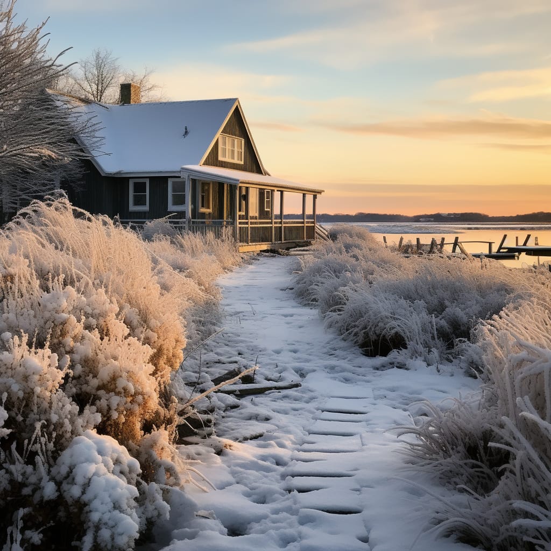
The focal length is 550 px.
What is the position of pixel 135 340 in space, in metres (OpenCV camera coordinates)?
(-0.75, 0.35, 2.96)

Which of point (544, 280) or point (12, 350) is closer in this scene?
point (12, 350)

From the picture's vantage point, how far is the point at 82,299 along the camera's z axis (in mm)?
3166

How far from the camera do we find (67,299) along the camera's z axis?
309 cm

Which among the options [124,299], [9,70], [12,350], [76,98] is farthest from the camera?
[76,98]

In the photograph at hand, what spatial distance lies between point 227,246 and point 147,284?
44.5 feet

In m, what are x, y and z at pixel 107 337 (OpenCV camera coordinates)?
(-0.89, 0.33, 2.92)

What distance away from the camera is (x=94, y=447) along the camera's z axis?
2.38 meters

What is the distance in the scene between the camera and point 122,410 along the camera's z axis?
8.89 feet

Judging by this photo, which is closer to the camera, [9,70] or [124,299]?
[124,299]

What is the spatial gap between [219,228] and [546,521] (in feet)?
63.3

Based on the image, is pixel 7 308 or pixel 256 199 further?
pixel 256 199

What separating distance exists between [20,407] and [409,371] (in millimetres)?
3981

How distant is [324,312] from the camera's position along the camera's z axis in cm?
783

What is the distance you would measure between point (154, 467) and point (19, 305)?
1.19 meters

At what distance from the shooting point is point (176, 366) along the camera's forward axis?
3605mm

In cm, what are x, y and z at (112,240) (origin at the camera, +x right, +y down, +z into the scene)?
(-140, -30, 472)

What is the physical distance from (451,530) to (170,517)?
4.36 feet

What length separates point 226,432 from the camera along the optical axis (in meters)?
3.93

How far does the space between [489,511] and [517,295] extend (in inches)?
173

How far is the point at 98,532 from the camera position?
2207 mm

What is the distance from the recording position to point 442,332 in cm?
625

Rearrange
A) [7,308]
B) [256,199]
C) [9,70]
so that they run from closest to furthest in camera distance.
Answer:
[7,308] → [9,70] → [256,199]
